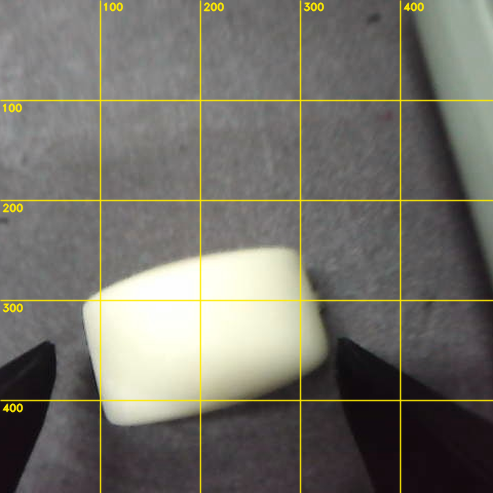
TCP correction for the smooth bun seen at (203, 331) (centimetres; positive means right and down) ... (+0.1, -1.6)
